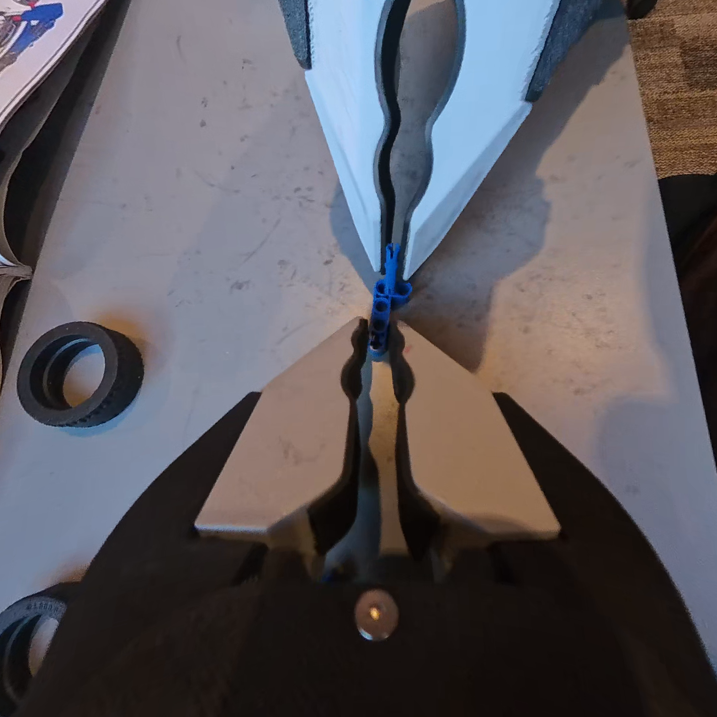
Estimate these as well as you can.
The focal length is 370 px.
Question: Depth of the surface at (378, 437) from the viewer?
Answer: 5.7 inches

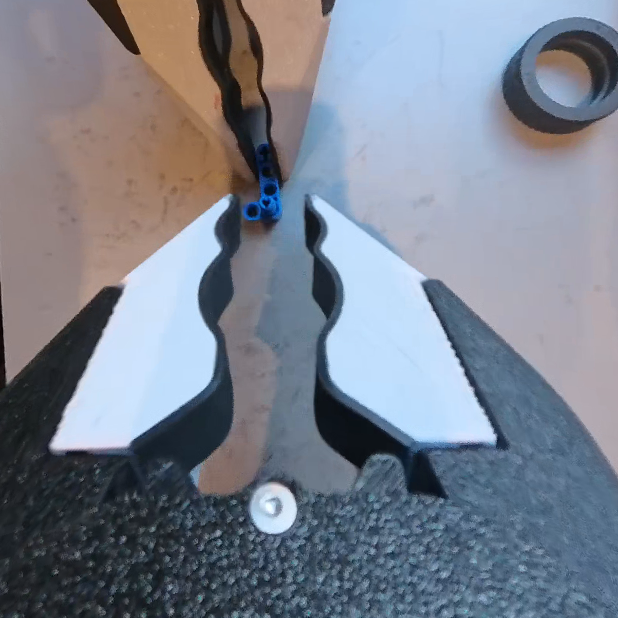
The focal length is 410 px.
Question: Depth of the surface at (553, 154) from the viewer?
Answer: 6.7 inches

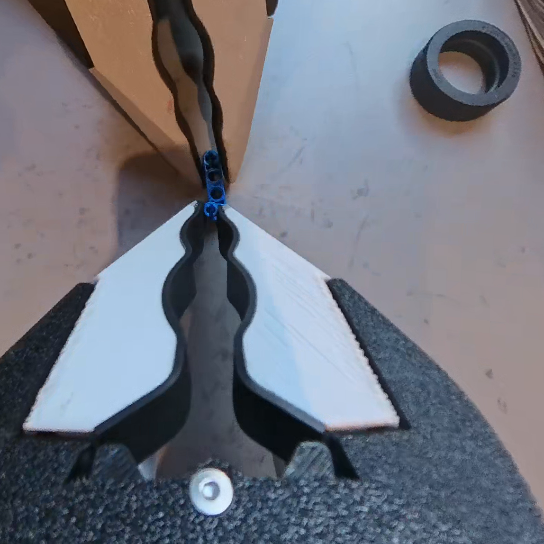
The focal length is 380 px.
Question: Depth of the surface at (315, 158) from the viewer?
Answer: 7.0 inches

